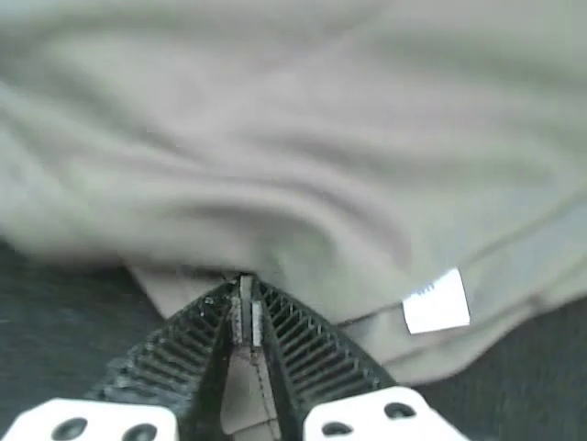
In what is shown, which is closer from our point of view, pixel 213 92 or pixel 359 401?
pixel 359 401

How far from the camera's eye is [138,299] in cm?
16.4

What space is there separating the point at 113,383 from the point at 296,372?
42 mm

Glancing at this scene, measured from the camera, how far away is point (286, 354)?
107 mm

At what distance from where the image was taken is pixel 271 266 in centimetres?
15.7

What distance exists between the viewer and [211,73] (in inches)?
6.09

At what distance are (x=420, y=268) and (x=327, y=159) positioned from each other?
2.18 inches

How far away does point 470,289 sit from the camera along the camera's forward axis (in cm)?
16.6

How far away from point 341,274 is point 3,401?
0.489 ft

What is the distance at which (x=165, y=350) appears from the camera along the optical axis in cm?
10.5

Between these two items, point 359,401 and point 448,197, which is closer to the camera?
point 359,401

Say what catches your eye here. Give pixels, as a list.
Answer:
- white tag (438, 300)

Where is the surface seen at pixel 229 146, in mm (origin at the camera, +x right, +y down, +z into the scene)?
(-24, -27, 154)

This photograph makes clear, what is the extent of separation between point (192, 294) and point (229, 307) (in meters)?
0.030

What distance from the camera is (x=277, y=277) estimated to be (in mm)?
158

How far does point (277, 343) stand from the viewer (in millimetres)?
112

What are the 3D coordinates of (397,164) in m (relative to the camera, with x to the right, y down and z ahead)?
(0.041, -0.021, 0.162)
